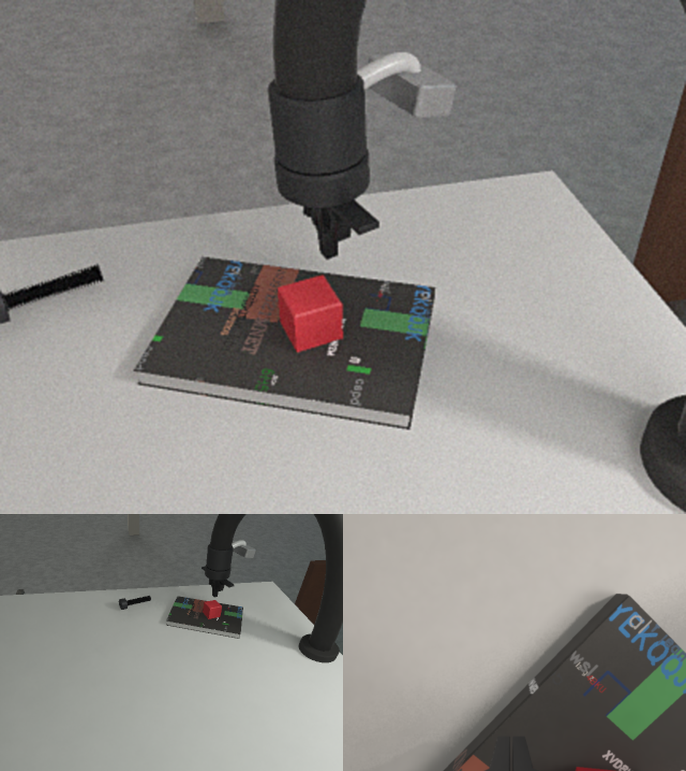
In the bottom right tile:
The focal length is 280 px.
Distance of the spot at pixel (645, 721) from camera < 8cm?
No.
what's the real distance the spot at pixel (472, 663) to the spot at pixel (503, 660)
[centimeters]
1.7cm.
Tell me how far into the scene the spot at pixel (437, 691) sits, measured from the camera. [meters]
0.153m.
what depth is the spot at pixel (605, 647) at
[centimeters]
13.7cm.
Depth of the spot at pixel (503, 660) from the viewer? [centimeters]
15.1cm.
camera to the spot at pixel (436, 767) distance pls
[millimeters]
162mm.
